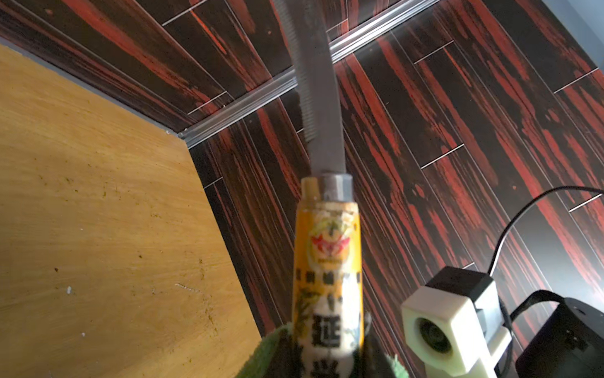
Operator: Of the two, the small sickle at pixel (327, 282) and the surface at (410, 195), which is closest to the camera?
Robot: The small sickle at pixel (327, 282) is nearer.
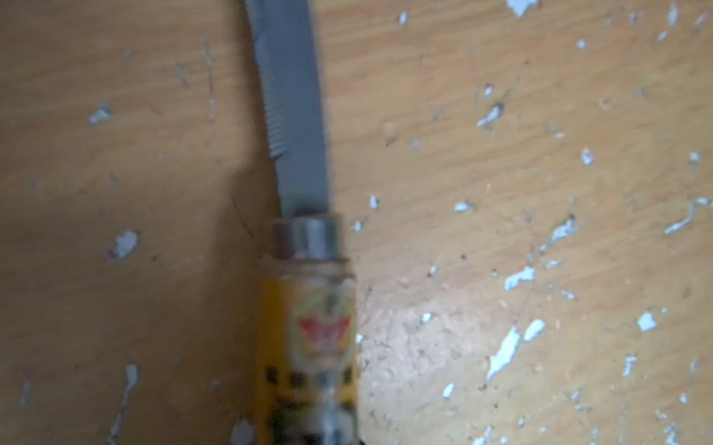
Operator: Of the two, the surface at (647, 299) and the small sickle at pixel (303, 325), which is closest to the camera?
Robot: The small sickle at pixel (303, 325) is nearer.
